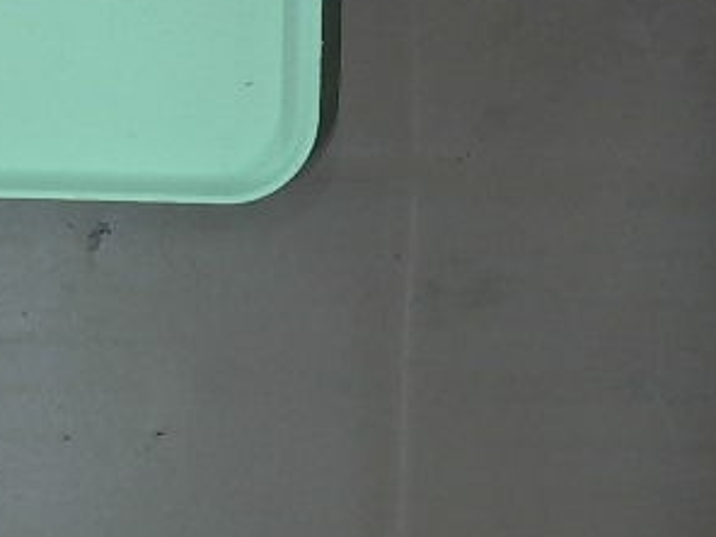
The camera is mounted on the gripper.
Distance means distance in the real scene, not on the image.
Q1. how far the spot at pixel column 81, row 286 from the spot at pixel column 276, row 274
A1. 7.6cm

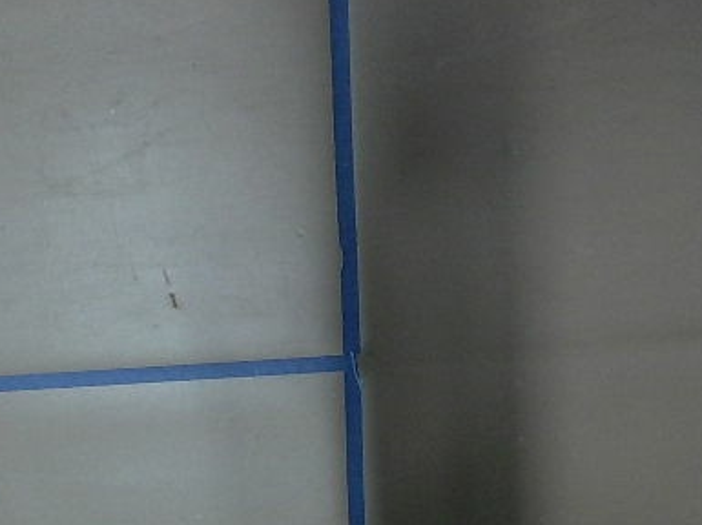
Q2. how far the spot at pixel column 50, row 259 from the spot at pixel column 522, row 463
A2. 31.1cm

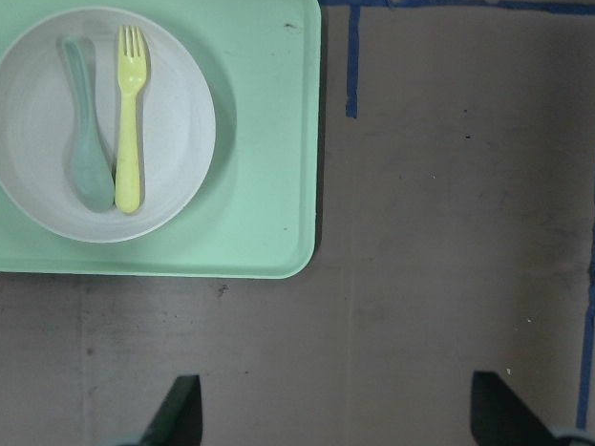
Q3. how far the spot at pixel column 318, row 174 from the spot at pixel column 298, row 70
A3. 9.6cm

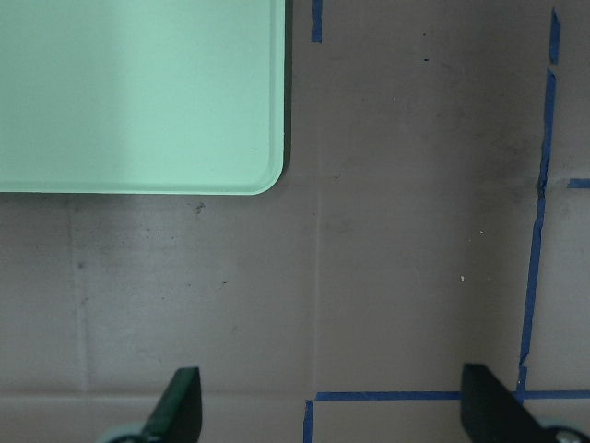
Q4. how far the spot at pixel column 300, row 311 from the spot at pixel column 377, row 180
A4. 16.1cm

